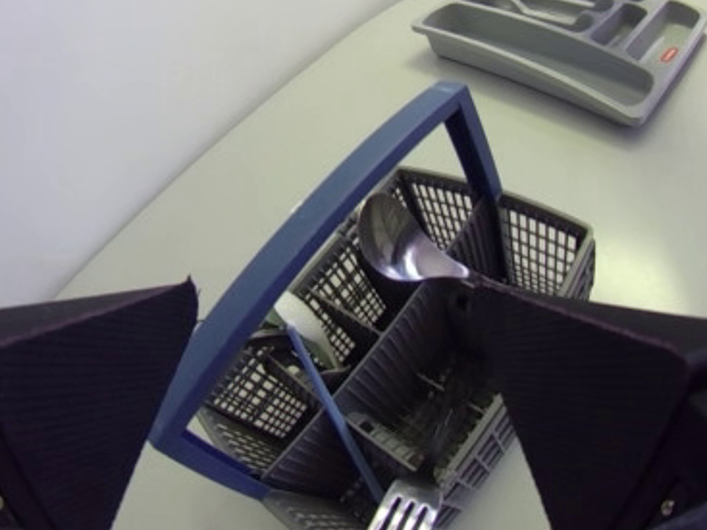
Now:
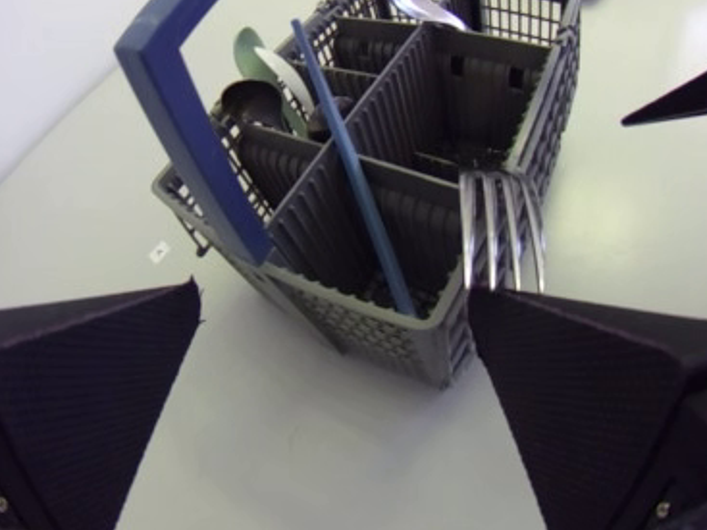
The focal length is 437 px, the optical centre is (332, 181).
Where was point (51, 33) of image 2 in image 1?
[106, 149]
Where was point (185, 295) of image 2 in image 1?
on the gripper
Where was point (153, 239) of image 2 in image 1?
hidden
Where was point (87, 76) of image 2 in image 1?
[145, 187]
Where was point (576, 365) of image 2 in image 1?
on the gripper
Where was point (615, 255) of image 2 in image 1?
hidden
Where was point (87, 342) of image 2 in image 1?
on the gripper
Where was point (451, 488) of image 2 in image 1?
out of view
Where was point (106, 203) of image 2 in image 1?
hidden
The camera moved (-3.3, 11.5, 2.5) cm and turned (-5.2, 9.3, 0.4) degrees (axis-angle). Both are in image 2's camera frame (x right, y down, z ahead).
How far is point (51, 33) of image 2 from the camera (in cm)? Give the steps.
Match in image 1: (106, 149)
Lens distortion: too large to triangulate
Estimated depth ~ 51.0 cm
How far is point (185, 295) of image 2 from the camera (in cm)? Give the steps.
Match in image 1: it moves with the camera, so can't triangulate
Estimated depth ~ 9.5 cm
